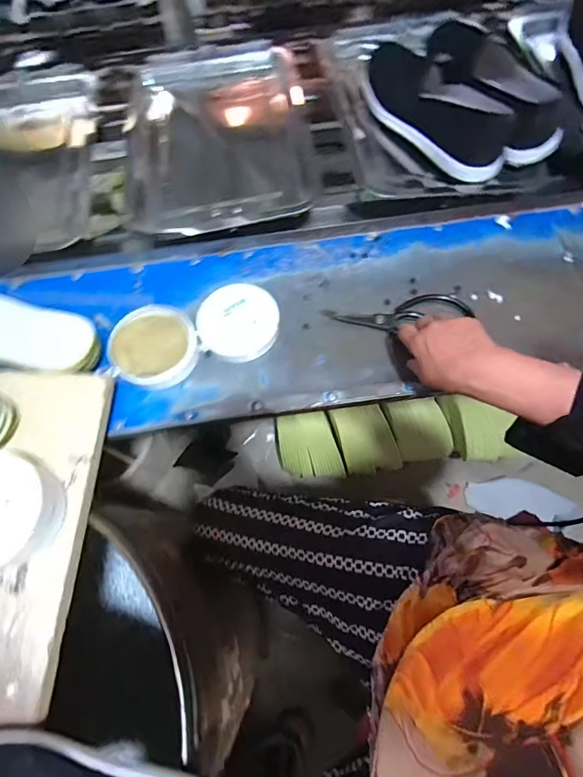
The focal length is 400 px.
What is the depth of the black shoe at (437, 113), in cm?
54.5
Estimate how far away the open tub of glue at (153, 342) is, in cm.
48.9
